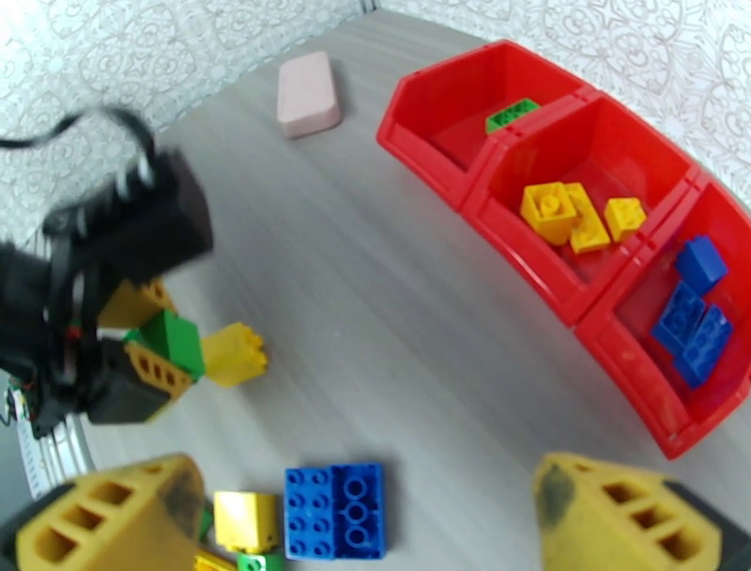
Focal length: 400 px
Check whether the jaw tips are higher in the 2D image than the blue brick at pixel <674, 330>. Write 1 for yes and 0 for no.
0
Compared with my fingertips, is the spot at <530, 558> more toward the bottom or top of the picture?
bottom
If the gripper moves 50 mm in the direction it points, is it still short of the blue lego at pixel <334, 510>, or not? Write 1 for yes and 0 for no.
1
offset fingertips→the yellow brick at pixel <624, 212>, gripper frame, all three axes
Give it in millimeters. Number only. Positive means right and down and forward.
+208, -18, +210
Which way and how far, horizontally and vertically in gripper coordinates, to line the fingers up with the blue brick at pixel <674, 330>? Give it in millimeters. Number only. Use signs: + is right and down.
+217, +40
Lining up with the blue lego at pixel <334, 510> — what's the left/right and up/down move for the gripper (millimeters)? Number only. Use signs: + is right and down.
-25, +133
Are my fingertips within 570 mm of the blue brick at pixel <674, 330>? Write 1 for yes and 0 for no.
1
